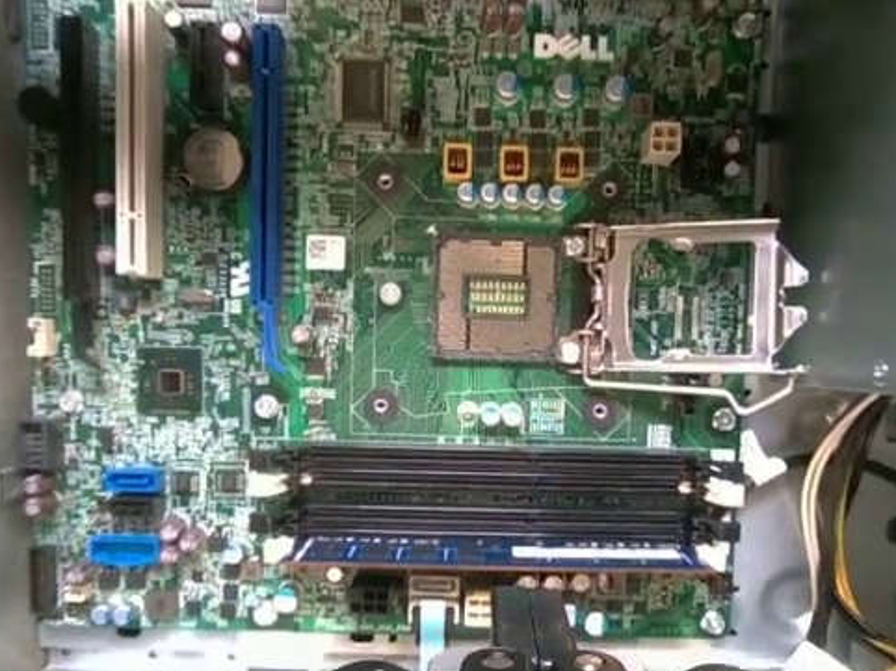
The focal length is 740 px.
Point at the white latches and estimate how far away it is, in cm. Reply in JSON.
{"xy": [727, 491], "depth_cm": 23.8}
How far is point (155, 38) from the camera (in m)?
0.232
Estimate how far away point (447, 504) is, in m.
0.248
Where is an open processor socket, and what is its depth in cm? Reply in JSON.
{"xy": [491, 294], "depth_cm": 24.7}
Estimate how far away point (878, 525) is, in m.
0.267
